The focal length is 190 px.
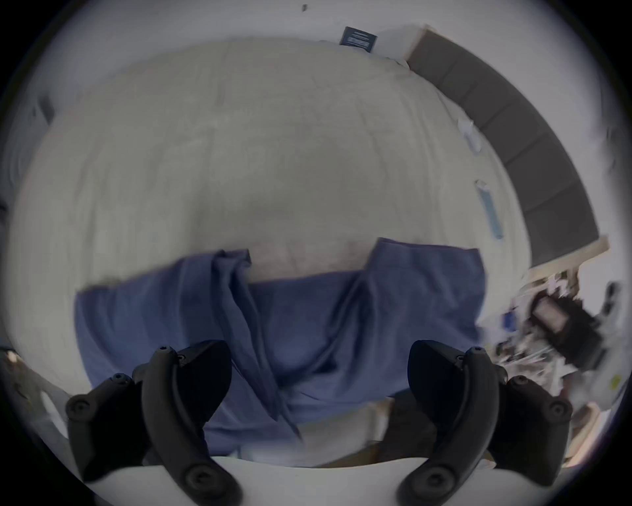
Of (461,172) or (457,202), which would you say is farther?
(461,172)

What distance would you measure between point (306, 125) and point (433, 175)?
26.3cm

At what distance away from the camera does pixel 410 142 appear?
30.2 cm

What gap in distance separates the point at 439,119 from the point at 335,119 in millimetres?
511

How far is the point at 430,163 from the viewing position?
313mm

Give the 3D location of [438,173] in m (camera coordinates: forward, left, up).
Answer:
(0.319, -0.258, 0.171)

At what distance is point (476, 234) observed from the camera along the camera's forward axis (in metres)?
0.34

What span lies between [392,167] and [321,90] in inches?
7.32

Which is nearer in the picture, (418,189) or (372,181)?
(372,181)

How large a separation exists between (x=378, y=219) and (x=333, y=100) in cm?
22.4

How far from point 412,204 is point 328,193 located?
5.57 inches

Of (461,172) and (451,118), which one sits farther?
(451,118)

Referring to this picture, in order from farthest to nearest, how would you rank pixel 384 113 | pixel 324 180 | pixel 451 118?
1. pixel 451 118
2. pixel 384 113
3. pixel 324 180

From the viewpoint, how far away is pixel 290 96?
0.21 m

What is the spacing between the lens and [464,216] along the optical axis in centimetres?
33.2

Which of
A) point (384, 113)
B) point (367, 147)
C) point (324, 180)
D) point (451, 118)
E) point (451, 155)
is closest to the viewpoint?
point (324, 180)

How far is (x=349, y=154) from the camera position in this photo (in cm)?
22.3

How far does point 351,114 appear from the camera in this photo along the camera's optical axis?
25.2cm

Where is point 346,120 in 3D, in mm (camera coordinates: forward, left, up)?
(242, -47, 208)

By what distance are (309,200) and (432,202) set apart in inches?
8.94

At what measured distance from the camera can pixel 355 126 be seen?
24.6 centimetres

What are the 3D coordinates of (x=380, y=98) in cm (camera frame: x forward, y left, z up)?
(31.7, -14.7, 35.8)

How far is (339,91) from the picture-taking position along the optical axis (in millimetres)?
263
